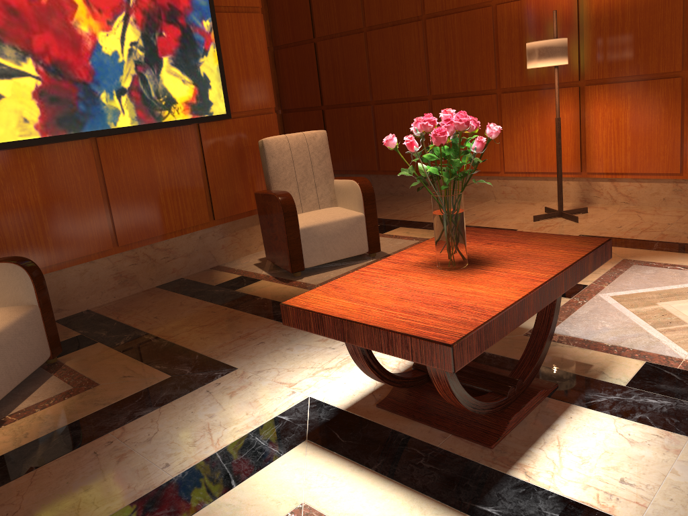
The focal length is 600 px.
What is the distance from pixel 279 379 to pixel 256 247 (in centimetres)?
244

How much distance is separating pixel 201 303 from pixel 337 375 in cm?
153

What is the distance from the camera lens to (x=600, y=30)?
493 cm

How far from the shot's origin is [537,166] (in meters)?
5.60

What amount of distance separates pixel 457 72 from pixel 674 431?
14.9ft

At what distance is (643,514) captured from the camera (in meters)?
1.66

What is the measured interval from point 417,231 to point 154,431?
316 centimetres

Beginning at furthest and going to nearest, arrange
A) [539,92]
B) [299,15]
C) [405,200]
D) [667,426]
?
[299,15]
[405,200]
[539,92]
[667,426]

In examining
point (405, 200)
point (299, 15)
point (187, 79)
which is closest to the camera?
point (187, 79)

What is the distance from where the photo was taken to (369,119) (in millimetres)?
6867

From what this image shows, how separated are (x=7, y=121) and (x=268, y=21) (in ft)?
15.5

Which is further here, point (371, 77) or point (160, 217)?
point (371, 77)

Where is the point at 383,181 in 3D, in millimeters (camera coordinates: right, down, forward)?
(464, -619, 7028)

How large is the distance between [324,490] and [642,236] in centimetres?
329

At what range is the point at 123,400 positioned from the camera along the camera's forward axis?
2677mm

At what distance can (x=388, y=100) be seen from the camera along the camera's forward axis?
6640mm

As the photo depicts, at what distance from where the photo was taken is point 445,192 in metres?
2.16

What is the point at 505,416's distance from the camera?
2.13 m

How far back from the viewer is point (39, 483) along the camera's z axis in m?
2.13

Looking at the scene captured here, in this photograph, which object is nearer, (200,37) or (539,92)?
(200,37)

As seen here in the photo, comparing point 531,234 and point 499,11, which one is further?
point 499,11

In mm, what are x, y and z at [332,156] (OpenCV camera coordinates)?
(-138, -973, 7427)

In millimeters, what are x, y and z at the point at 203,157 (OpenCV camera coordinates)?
(-1080, -591, 4592)
